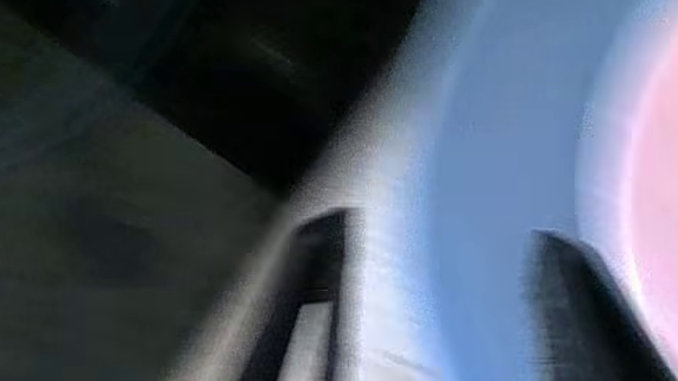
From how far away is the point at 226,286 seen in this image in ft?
0.663

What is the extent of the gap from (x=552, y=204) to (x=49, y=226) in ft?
0.420

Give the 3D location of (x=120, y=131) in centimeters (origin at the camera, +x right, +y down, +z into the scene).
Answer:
(-5.6, -1.5, 20.5)

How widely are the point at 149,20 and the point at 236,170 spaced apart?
4.3cm

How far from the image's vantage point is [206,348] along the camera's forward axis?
0.662 feet

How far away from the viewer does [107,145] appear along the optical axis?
0.205 metres

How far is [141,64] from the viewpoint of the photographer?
20.3 centimetres

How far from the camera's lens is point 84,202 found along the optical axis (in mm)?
206

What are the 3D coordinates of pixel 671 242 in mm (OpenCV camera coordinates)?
(73, 11, 167)

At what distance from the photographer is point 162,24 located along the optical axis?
20.1 cm

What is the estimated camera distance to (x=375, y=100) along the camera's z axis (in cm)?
19.5

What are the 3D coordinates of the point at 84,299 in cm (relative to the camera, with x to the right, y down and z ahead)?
(-6.6, 2.9, 20.5)

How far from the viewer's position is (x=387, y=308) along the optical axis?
19.3cm

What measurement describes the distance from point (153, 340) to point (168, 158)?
1.86 inches

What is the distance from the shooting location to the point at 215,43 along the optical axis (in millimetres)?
200
